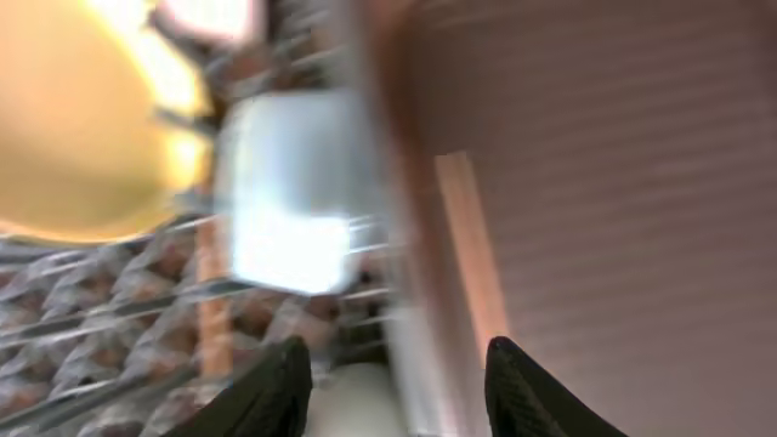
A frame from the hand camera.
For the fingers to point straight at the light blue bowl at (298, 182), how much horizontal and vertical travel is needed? 0.041 m to the left and 0.009 m up
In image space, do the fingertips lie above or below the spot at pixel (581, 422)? above
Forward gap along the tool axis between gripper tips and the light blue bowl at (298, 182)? 0.096 m
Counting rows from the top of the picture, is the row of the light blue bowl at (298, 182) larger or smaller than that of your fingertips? smaller
